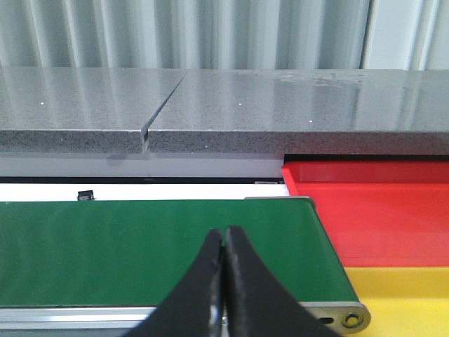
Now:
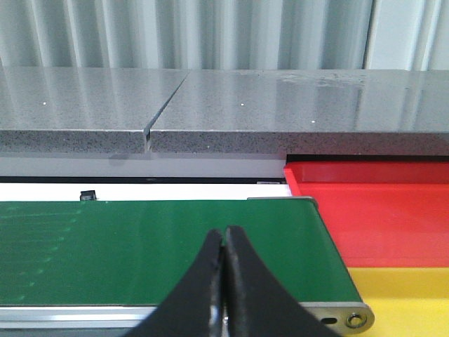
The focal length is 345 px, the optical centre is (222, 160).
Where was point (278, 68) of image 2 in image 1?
[276, 68]
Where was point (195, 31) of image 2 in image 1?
[193, 30]
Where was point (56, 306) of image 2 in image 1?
[54, 306]
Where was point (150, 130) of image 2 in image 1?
[148, 130]
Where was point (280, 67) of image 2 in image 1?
[278, 67]
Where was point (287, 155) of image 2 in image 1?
[285, 155]
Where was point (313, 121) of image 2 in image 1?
[310, 121]
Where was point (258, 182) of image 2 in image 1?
[256, 182]
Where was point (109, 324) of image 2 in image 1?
[106, 324]
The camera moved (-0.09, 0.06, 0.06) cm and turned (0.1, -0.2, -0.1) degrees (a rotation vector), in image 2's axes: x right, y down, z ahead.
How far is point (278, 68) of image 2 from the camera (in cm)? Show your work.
Match in image 1: (276, 68)
Lens distortion: small
Without the rotation = (276, 68) rotated by (-0.1, 0.2, 0.1) degrees = (277, 69)
Disparity in x = 277 − 278 = -1 px, too small to triangulate
Depth by eye ≈ 107.0 cm
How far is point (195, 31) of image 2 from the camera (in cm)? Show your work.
Match in image 1: (193, 30)
Lens distortion: small
Without the rotation = (193, 30) rotated by (-0.1, 0.2, 0.1) degrees = (194, 31)
Disparity in x = 194 − 195 = -1 px, too small to triangulate
Depth by eye ≈ 105.8 cm
